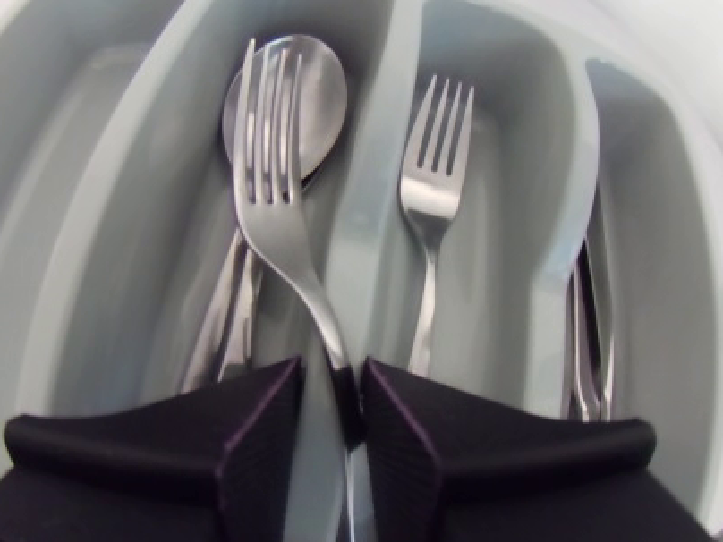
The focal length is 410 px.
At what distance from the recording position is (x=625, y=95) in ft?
0.444

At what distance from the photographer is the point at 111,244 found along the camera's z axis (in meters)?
0.096

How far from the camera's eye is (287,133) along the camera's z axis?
13.5cm

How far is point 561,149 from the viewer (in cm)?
12.3

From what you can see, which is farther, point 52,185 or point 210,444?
point 52,185

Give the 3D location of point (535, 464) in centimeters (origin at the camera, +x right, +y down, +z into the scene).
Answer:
(2.2, 2.4, 4.3)

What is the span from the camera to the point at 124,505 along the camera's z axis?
39mm

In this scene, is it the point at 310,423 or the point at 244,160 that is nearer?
the point at 310,423

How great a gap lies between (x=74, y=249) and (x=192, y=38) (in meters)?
0.075

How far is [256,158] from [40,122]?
0.107m

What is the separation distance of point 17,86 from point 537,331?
213 millimetres

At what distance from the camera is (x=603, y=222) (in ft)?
0.544

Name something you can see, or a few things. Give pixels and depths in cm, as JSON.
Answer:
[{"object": "fork", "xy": [267, 167], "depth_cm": 13.2}, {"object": "spoon", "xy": [314, 72], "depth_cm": 14.0}]

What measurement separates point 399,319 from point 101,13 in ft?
0.602

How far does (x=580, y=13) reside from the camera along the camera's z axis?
24.7 centimetres

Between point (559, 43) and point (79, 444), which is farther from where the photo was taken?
point (559, 43)

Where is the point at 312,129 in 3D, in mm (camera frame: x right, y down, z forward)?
(-17, -51, 140)

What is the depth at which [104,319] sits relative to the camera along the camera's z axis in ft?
0.318
